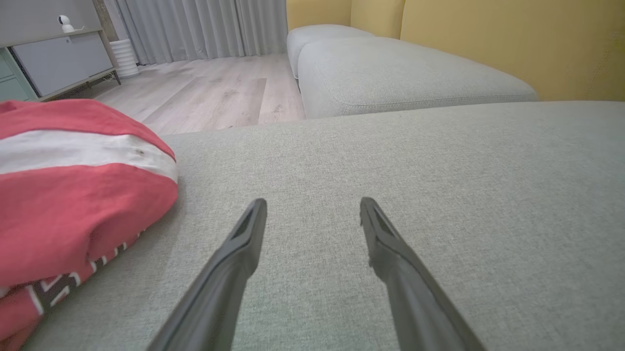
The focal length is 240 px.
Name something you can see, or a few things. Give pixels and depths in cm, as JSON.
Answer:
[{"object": "garment", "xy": [73, 195], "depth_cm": 13.5}]

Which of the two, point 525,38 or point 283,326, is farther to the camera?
point 525,38

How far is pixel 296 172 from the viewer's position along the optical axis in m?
0.240

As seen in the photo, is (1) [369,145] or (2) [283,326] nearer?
(2) [283,326]

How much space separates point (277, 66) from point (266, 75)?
388 millimetres

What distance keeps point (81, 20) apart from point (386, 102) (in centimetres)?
306.3

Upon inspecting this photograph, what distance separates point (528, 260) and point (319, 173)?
0.556ft

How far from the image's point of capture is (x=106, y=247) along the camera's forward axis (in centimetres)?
15.1

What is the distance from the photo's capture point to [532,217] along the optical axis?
17.5 cm

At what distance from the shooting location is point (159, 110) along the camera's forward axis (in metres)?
1.567

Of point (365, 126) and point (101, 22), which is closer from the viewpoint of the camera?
point (365, 126)

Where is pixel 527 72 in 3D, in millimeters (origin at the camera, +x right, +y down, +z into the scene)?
(605, -326, 649)

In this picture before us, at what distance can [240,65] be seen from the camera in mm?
2678

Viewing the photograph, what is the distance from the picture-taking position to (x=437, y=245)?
16.2 centimetres

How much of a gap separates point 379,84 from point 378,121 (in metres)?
0.297

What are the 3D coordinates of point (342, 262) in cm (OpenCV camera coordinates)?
(1.9, 5.0, 15.8)

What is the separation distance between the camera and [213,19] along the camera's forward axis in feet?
9.603

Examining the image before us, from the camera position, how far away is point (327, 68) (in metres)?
0.779
